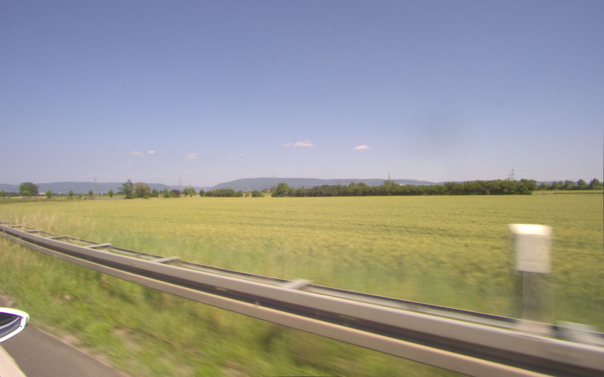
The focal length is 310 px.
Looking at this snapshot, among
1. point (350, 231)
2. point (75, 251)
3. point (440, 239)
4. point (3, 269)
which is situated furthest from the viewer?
point (350, 231)

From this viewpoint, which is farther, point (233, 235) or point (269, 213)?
point (269, 213)

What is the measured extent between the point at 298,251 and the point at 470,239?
9104mm

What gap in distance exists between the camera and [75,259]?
4863 millimetres

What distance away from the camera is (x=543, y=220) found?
22829 millimetres

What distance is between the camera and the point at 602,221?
2231 centimetres

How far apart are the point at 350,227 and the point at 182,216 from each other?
18.2m

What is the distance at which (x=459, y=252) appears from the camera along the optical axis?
999cm

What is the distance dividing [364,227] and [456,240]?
23.5 feet

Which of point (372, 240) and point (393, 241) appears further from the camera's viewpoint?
point (372, 240)

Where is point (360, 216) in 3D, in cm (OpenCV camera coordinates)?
(531, 196, 2852)

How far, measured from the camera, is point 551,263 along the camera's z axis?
800cm

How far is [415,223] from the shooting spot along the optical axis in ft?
71.4

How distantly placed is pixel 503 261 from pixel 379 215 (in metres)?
21.8

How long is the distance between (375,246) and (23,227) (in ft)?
32.2

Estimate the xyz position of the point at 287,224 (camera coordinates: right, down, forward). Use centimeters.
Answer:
(-111, 210, 2256)

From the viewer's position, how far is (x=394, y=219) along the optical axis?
80.6 feet

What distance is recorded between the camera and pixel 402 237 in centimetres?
1607

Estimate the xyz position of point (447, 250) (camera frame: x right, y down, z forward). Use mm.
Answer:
(4900, 1818, 10412)

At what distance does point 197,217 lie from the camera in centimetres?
2887

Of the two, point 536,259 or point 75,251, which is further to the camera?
point 536,259

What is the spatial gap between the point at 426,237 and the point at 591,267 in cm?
820

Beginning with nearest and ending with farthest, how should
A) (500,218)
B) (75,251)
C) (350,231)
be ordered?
(75,251) → (350,231) → (500,218)
